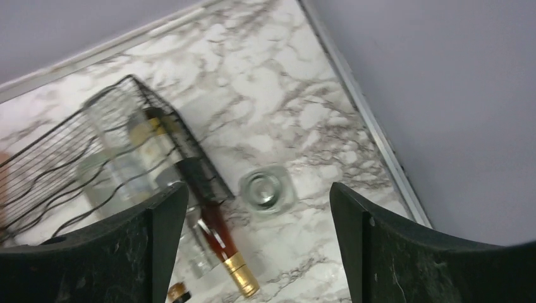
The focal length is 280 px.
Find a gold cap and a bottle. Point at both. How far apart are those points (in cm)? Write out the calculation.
Gold cap: at (241, 274), depth ≈ 39.5 cm
Bottle: at (217, 233), depth ≈ 40.2 cm
Offset across the image ≈ 6.7 cm
Depth offset = 40.2 − 39.5 = 0.7 cm
Distance = √(offset across the image² + depth offset²) = √(6.7² + 0.7²) = 6.7 cm
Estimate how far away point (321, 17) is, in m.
0.526
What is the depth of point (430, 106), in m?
0.359
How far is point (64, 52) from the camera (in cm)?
52.5
